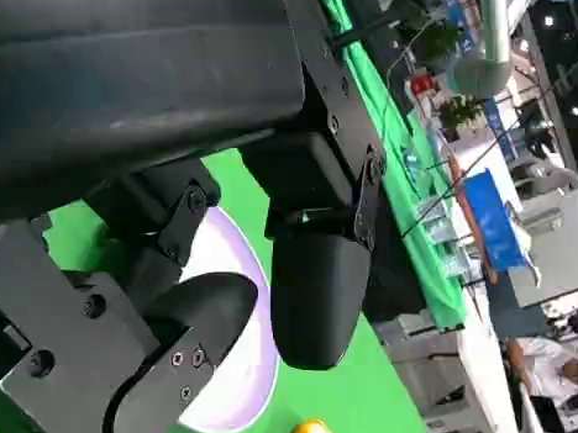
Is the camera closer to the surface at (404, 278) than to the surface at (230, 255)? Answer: No
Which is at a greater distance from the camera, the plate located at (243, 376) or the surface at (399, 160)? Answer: The surface at (399, 160) is farther.
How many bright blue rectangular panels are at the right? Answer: One
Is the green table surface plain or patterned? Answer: Plain
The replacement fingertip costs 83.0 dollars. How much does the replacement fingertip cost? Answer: The replacement fingertip costs 83.0 dollars.
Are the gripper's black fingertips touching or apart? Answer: Apart
